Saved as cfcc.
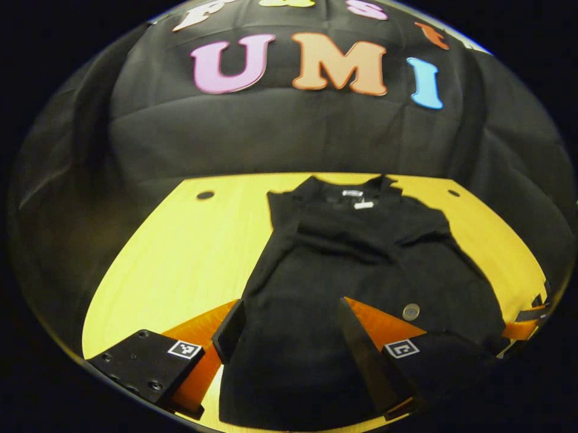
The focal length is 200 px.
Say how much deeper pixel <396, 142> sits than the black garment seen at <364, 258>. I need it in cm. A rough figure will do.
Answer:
34 cm.
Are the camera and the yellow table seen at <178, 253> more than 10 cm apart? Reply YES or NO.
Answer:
YES.
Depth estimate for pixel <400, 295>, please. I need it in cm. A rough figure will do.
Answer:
20 cm.
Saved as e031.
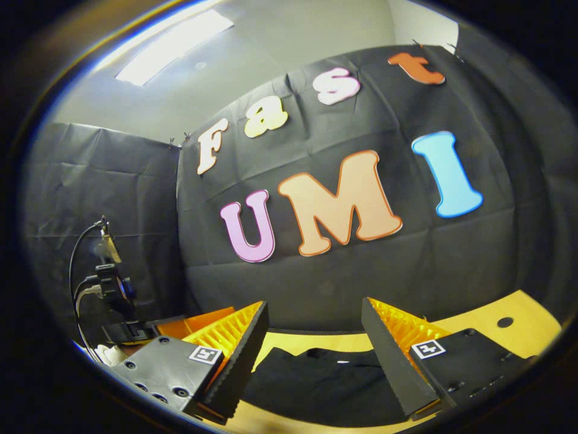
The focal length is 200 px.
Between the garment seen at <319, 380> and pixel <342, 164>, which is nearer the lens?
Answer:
The garment seen at <319, 380>.
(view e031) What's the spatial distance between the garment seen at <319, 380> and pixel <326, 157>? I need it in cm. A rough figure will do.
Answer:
75 cm.
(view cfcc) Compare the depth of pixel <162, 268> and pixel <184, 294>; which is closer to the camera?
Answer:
Pixel <184, 294>.
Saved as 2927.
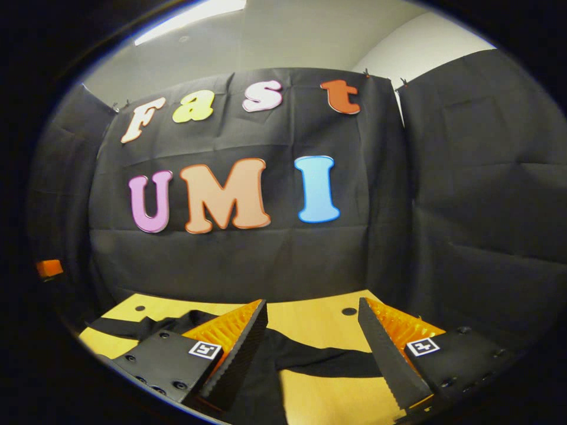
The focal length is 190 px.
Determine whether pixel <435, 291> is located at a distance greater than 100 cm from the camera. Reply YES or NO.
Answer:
NO.
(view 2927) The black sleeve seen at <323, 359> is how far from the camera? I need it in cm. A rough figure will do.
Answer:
30 cm.
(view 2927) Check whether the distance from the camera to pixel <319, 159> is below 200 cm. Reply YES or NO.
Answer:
YES.
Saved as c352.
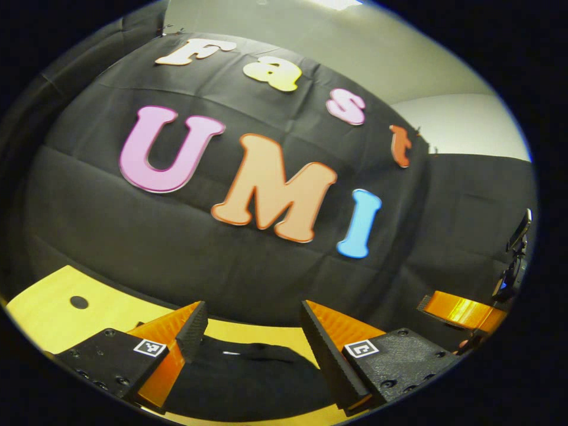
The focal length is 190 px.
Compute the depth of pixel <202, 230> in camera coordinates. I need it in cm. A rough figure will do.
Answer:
48 cm.
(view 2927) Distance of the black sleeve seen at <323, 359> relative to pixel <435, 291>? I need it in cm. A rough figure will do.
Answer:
61 cm.
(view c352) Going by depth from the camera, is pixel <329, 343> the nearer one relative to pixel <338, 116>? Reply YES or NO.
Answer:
YES.
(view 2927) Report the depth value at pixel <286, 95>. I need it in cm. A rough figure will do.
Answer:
78 cm.
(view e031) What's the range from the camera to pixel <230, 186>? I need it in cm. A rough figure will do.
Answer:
86 cm.
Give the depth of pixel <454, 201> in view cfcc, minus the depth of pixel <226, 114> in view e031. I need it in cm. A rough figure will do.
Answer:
-44 cm.
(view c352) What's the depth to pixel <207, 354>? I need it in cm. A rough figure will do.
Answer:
27 cm.
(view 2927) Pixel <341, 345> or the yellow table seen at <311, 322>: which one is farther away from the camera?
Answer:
The yellow table seen at <311, 322>.
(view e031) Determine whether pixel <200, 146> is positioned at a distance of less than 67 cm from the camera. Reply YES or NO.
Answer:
NO.
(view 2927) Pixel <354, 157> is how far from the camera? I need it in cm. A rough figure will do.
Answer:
77 cm.
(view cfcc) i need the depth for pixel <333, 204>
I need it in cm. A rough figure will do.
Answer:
42 cm.
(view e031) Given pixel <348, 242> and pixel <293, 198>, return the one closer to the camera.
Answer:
Pixel <348, 242>.
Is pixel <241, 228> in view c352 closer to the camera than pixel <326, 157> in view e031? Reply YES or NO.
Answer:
YES.
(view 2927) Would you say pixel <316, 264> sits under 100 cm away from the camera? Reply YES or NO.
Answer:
YES.
